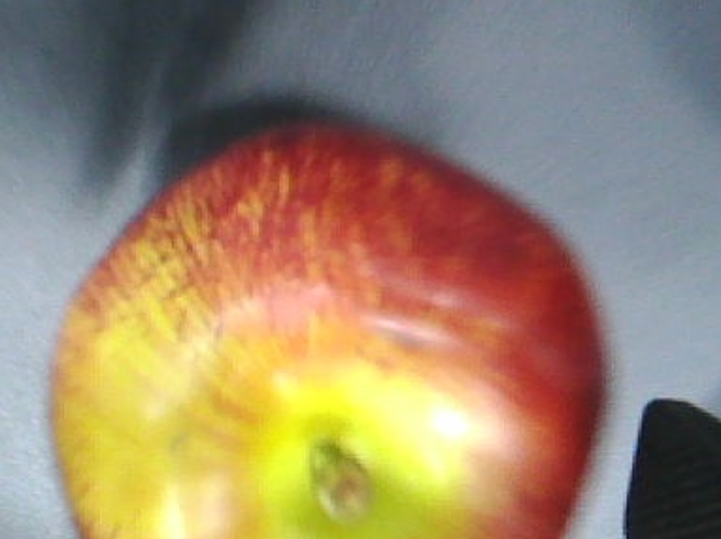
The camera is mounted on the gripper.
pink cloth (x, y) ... No pink cloth in view.
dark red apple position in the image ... (329,511)
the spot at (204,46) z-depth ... 6.5 inches.
